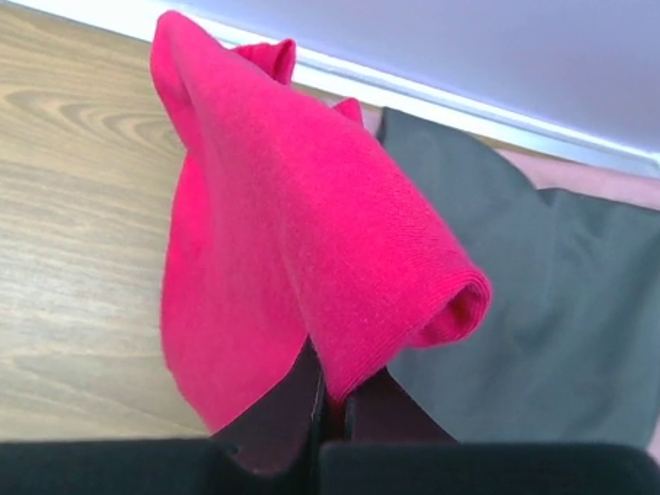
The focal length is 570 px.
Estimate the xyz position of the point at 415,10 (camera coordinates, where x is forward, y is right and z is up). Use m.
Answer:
(0.352, 0.053, 0.146)

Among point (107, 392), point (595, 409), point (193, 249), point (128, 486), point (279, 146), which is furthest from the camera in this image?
point (107, 392)

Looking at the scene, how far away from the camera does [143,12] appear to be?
1.379ft

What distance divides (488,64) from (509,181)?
0.092 metres

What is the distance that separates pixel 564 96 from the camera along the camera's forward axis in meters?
0.405

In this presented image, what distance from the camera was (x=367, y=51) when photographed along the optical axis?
415 mm

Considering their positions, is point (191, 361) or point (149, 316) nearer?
point (191, 361)

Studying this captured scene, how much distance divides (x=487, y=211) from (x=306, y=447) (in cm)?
29.7

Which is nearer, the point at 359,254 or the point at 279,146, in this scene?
the point at 359,254

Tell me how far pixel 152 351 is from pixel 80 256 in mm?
80

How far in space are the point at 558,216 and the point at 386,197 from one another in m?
0.276

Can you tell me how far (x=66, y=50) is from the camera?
41.4 centimetres

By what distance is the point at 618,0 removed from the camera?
293 mm

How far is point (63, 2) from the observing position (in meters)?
0.417

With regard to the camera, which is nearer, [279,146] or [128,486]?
[128,486]

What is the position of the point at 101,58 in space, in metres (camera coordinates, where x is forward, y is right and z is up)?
(0.415, -0.160, 0.133)

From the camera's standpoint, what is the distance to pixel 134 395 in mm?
385

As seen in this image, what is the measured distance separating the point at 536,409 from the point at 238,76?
0.274 m

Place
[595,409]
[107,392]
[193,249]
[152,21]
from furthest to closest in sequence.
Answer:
[152,21]
[107,392]
[595,409]
[193,249]

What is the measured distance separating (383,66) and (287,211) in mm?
329

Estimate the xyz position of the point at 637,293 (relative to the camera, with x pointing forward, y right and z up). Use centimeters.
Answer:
(34.9, 19.5, -2.9)

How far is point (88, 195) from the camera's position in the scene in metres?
0.401

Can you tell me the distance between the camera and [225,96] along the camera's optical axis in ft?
0.560
